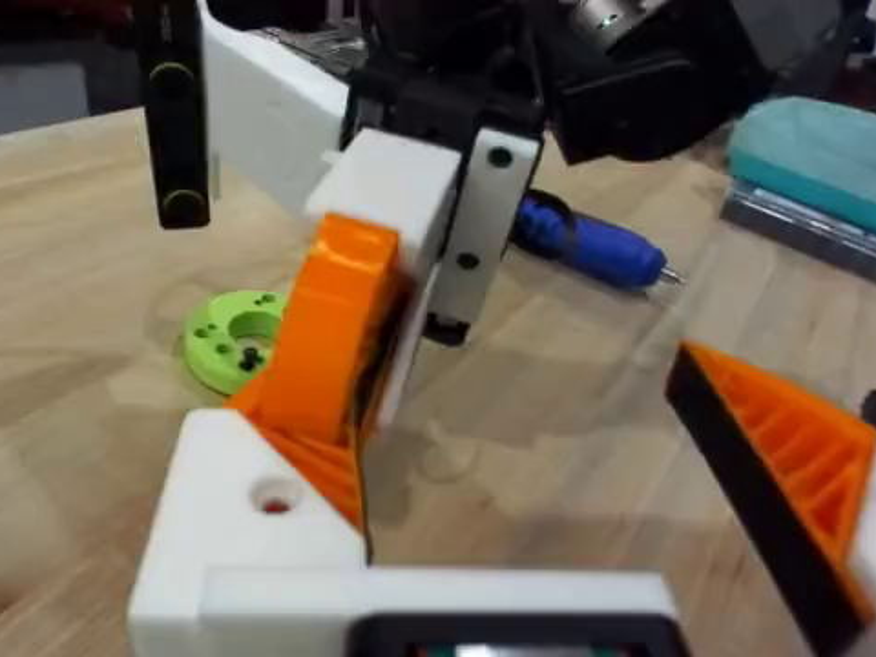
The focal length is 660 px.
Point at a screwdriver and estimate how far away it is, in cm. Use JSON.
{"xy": [557, 234], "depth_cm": 57.4}
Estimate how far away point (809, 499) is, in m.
0.119
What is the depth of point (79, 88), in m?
1.482
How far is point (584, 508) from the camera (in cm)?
37.3
